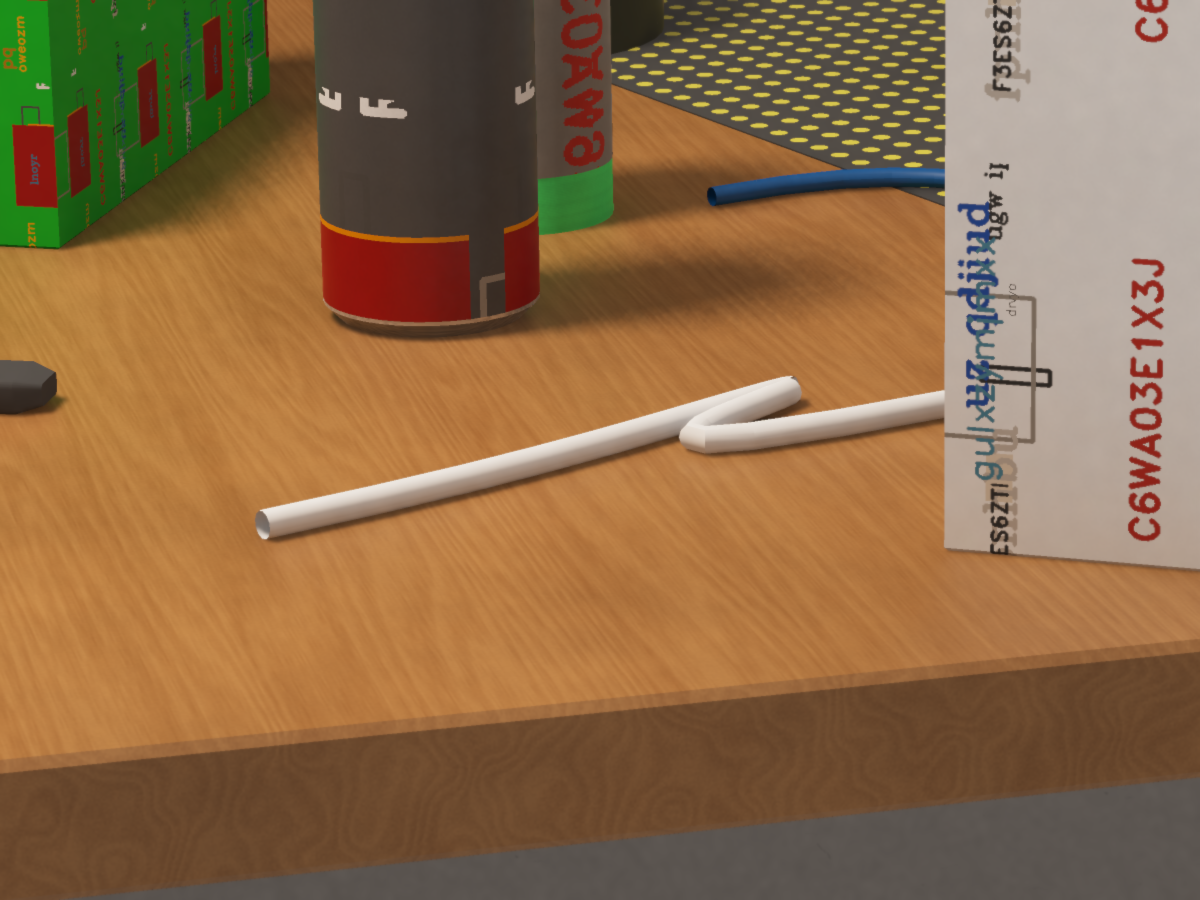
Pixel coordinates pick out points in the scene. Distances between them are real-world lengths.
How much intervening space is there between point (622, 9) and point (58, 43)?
0.844ft

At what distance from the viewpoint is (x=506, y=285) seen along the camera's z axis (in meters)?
1.249

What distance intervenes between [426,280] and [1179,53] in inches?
10.16

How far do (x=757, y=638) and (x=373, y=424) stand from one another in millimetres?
172

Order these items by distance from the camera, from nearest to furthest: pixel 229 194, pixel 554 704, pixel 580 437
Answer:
pixel 554 704, pixel 580 437, pixel 229 194

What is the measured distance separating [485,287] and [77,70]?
0.502 feet

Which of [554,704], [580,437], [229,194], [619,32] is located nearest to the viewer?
[554,704]

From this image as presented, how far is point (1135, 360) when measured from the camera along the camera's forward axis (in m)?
1.062

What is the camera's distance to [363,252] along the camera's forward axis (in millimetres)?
1243

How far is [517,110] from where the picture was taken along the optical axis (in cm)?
124.0

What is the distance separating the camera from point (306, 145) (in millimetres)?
1435

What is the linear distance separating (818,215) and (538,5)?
9.5 cm

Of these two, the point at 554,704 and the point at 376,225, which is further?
the point at 376,225

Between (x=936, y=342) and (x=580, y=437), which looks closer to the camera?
(x=580, y=437)

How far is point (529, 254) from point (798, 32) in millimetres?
321

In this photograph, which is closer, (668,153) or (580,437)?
(580,437)

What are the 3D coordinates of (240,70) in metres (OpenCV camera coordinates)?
(-0.102, -0.107, 1.466)

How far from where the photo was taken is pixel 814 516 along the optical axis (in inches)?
43.75

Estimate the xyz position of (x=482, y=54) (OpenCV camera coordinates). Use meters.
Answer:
(-0.028, -0.094, 1.228)

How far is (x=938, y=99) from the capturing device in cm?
147.2

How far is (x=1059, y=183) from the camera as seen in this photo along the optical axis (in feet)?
3.464

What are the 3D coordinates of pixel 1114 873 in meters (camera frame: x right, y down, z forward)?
(0.325, 0.267, 3.270)

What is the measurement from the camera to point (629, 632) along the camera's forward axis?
104.2 cm
